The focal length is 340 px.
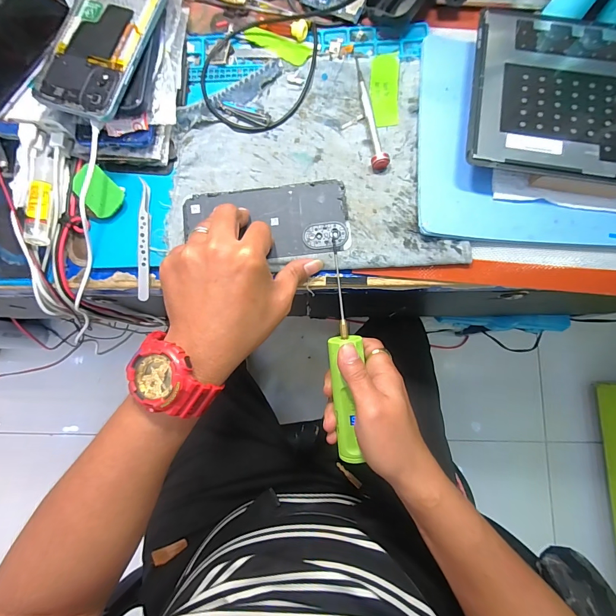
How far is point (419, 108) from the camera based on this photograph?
0.341 metres

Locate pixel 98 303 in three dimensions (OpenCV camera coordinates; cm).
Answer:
(-24.0, -0.5, 39.2)

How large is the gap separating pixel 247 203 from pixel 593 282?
0.359m

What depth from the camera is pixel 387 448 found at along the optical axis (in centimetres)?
27.7

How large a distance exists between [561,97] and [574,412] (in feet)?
3.578

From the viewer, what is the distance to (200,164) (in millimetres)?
345

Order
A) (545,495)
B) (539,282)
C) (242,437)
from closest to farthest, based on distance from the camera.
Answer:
(539,282) → (242,437) → (545,495)

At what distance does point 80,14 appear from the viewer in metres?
0.306

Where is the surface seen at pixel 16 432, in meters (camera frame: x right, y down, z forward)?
(-1.017, 0.434, 1.195)

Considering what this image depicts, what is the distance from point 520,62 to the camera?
0.314m

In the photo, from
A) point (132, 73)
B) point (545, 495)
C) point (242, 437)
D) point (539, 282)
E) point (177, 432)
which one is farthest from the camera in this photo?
point (545, 495)

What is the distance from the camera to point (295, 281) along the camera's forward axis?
0.311 meters

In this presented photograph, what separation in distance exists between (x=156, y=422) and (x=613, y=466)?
128.1 centimetres

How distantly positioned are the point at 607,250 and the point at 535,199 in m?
0.083

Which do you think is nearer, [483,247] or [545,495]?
[483,247]

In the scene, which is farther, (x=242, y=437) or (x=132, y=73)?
(x=242, y=437)

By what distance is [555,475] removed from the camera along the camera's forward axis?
3.450 ft

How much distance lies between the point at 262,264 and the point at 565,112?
0.307 meters

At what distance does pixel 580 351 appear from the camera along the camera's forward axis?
1.086 metres

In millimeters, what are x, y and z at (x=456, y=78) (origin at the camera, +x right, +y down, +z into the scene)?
(150, -232, 345)

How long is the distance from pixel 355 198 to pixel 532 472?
1.211m

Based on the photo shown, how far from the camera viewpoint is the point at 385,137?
345mm

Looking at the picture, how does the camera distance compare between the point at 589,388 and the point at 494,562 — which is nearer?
the point at 494,562
